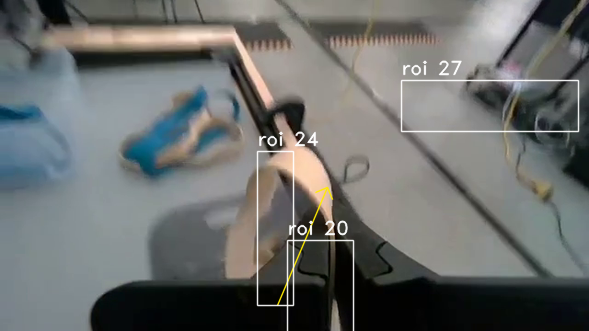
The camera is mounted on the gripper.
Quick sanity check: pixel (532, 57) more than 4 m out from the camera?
no

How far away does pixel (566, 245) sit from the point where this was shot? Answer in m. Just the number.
1.57

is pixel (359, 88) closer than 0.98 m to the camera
no

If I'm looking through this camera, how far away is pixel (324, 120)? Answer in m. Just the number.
2.00

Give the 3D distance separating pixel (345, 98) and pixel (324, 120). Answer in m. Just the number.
0.36

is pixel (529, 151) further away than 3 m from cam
no

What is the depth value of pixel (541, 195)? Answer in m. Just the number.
1.82

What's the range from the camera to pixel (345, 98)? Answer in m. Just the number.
2.25

